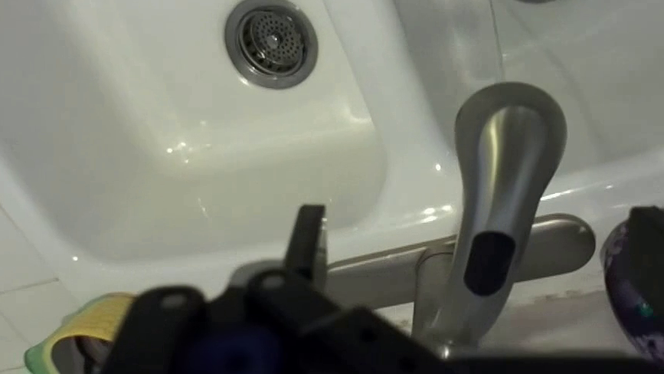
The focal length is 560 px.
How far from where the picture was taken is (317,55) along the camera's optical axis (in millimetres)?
670

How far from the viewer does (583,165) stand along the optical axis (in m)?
0.451

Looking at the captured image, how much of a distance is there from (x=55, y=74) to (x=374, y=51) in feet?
1.345

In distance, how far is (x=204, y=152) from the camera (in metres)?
0.775

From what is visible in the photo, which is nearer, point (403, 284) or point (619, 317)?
point (619, 317)

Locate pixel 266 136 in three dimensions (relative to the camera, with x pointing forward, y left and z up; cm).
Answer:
(73.6, 8.4, 6.7)

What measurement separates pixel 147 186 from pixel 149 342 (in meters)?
0.680

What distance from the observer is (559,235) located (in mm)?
471

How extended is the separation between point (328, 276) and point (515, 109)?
1.120ft

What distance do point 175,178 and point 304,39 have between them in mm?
262

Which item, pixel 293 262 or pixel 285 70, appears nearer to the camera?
pixel 293 262

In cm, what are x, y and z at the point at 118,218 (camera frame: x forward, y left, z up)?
(69.5, 25.4, -3.6)

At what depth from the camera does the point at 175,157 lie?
0.783 meters

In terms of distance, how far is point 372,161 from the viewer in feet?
2.037

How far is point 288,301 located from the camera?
111 millimetres

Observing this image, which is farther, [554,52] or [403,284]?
[554,52]

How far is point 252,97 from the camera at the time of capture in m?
0.722

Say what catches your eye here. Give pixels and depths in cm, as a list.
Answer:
- spout (509, 139): 24.9 cm
